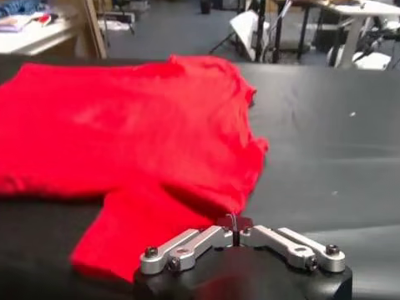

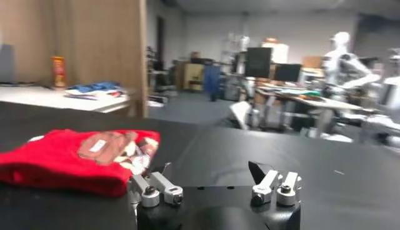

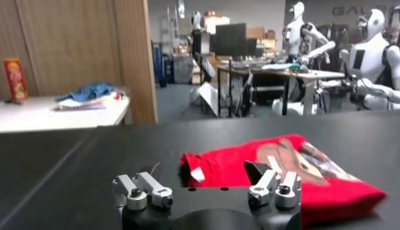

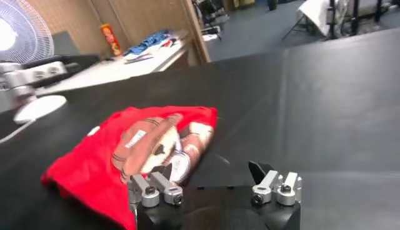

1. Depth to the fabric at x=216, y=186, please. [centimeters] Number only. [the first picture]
32.1
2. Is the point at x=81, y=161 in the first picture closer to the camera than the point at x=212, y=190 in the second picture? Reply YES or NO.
NO
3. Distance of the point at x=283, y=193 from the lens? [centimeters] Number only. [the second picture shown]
14.9
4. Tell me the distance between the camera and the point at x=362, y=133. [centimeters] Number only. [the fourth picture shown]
29.2
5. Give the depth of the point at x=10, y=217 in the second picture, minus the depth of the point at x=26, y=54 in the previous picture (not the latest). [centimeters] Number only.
-97.6
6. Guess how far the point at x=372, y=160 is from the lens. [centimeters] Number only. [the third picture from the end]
49.2
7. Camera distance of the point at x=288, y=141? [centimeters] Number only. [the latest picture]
31.3
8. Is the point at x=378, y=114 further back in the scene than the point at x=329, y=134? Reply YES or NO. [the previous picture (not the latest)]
YES
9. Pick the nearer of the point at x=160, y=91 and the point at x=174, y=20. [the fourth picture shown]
point at x=160, y=91
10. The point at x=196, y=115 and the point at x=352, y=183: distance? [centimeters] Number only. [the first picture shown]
24.8
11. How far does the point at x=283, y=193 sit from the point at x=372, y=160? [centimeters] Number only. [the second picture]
49.5
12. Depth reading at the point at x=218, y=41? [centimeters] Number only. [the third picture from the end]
647.5
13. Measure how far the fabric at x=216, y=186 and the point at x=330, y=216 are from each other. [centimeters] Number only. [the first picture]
13.1
